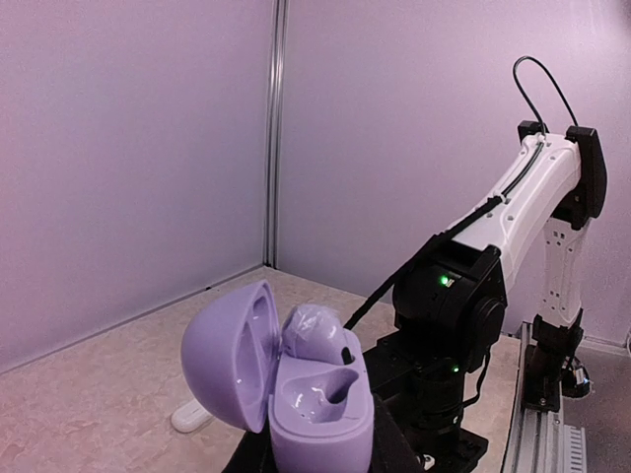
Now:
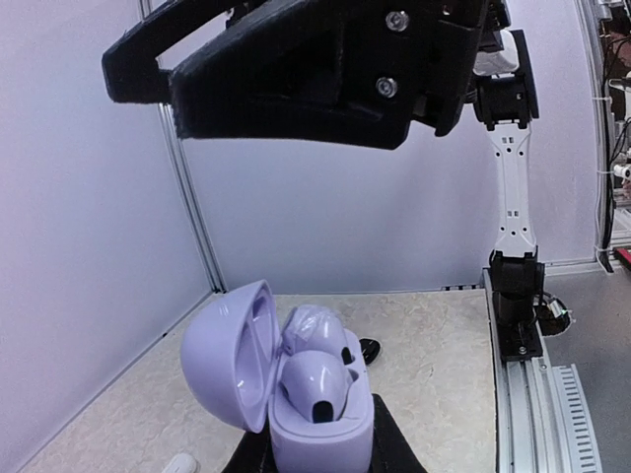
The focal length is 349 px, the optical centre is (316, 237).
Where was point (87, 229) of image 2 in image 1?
[172, 165]
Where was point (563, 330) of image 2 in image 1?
[581, 396]
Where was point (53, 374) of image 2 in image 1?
[93, 287]
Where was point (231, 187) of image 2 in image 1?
[316, 173]
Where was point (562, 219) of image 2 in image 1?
[608, 298]
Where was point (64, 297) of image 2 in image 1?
[130, 219]
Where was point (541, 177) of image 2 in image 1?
[601, 253]
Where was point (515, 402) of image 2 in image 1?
[524, 445]
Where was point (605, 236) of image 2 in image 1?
out of view
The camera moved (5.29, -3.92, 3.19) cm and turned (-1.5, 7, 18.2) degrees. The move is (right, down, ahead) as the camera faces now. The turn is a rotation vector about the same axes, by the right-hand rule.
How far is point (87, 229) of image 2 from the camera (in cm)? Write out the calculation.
Match in image 1: (172, 165)
Lens distortion: too large to triangulate
Estimated depth ≈ 63.2 cm
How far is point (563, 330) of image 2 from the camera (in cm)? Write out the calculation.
Match in image 1: (581, 396)
Lens distortion: too large to triangulate
Estimated depth ≈ 46.8 cm
